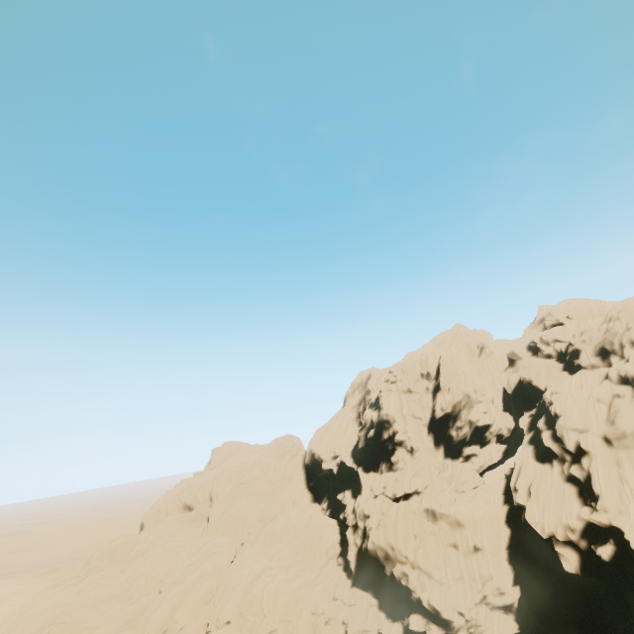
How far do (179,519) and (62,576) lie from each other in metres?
39.3

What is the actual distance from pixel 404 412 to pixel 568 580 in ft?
81.1

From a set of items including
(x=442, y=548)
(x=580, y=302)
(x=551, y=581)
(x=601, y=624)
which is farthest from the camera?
(x=580, y=302)

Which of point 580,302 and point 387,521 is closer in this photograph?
point 387,521

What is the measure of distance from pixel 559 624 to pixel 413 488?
1850cm

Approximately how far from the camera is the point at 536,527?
36094 mm

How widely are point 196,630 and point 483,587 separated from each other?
38.8 meters

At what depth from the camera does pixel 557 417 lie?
42.4 m

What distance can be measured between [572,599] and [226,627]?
139ft

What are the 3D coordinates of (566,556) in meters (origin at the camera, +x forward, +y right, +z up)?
(32.47, 25.52, -24.50)

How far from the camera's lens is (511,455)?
58.6 metres

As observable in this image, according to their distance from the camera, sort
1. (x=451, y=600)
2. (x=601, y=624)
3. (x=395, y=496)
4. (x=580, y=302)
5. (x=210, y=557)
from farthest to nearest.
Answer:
(x=580, y=302) > (x=210, y=557) > (x=395, y=496) > (x=451, y=600) > (x=601, y=624)

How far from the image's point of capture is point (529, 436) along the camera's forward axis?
4797cm

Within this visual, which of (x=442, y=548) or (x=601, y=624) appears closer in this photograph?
(x=601, y=624)

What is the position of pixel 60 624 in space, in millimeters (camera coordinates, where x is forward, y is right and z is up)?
(40625, -32817, -39419)

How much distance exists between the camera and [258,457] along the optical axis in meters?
75.4

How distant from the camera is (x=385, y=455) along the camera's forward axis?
52.1 metres

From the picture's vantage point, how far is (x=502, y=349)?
68.8 metres

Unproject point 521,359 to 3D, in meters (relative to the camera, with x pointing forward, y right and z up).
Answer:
(60.47, 39.02, -8.03)

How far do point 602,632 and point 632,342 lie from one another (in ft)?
107

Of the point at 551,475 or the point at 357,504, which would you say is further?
the point at 357,504

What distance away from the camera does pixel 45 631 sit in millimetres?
39688

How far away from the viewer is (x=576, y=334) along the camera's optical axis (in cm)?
5191
